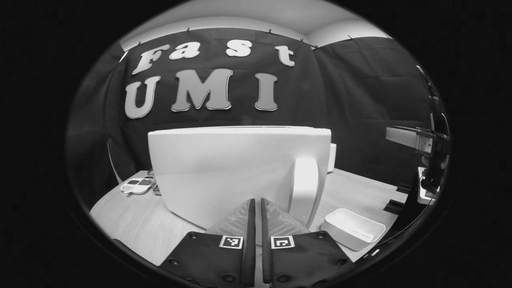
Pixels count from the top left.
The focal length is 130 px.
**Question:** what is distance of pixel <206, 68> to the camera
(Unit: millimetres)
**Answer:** around 635 millimetres

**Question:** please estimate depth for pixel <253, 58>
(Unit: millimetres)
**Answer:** around 714 millimetres

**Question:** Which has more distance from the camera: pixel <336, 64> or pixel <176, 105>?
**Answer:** pixel <336, 64>

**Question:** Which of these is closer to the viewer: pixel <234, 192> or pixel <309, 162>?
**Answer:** pixel <309, 162>

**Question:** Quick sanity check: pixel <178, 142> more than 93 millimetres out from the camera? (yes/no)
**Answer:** yes

